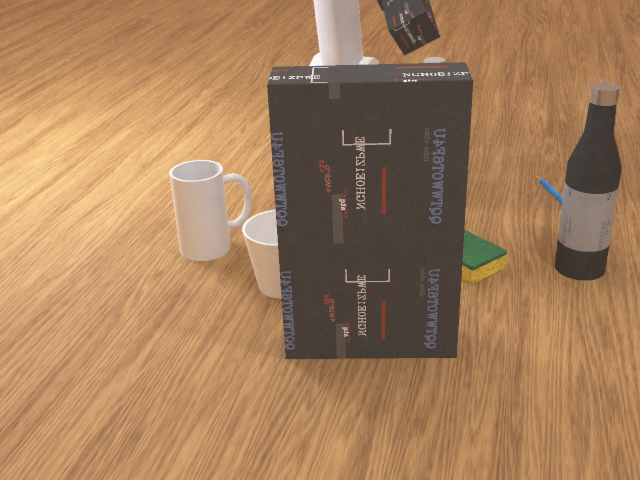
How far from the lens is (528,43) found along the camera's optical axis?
1.865 metres

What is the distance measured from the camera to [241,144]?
4.539 feet

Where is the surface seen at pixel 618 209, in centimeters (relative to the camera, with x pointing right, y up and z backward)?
(41.6, 4.3, -112.6)

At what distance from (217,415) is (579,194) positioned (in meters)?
0.474

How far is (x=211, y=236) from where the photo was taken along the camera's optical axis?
1.027m

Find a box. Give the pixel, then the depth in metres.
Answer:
[370,206], 0.762 metres

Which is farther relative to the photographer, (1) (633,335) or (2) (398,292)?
(1) (633,335)

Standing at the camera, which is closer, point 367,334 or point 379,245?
point 379,245

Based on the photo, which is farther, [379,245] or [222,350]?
[222,350]

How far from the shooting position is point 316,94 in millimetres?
710

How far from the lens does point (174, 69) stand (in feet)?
5.841

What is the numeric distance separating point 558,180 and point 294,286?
576 mm

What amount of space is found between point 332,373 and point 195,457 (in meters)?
0.171

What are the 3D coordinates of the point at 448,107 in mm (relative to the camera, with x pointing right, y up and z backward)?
(113, 117, -712)

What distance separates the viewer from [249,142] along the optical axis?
139.0cm

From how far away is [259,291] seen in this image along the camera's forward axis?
3.188ft

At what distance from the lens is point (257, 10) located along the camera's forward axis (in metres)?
2.242

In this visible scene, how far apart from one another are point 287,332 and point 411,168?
0.724 feet

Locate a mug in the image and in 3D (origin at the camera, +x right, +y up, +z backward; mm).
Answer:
(204, 208), at (-144, 39, -1005)
